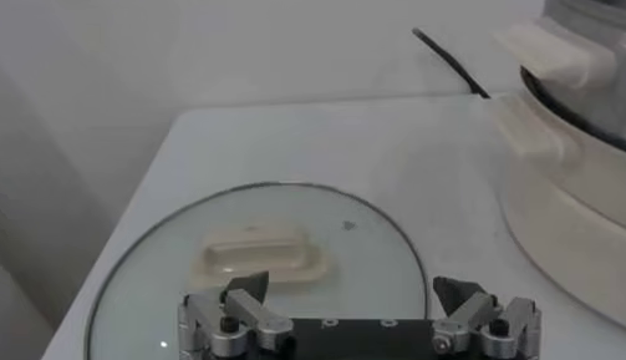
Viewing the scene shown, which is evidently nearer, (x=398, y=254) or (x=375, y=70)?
(x=398, y=254)

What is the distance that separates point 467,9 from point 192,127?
41.3cm

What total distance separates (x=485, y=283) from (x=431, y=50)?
35.7 centimetres

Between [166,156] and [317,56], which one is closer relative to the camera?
[166,156]

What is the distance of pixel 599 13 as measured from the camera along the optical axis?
24.0cm

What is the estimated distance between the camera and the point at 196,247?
1.310 feet

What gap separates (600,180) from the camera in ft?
0.889

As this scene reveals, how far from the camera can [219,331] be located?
0.497 feet

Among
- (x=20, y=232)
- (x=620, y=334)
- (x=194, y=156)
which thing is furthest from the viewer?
(x=20, y=232)

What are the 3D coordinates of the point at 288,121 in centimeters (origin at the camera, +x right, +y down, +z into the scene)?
(-3.5, -8.3, 58.5)

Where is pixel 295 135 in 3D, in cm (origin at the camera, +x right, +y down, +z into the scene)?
(-2.3, -6.0, 55.8)

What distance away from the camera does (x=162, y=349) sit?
320mm

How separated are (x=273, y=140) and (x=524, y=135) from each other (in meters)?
0.332

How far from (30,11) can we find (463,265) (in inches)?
23.87

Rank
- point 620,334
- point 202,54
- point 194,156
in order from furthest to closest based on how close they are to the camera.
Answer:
point 202,54, point 194,156, point 620,334

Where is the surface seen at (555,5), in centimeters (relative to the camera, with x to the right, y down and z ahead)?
(17.1, -12.3, 28.0)

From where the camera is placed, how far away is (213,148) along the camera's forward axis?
0.544 m

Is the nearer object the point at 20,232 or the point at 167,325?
the point at 167,325

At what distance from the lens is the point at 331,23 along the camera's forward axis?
1.820ft

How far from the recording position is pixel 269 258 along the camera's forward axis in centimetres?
33.3

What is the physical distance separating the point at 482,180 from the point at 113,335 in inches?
15.68

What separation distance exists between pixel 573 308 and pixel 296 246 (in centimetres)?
23.5

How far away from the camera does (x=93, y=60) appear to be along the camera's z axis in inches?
22.83
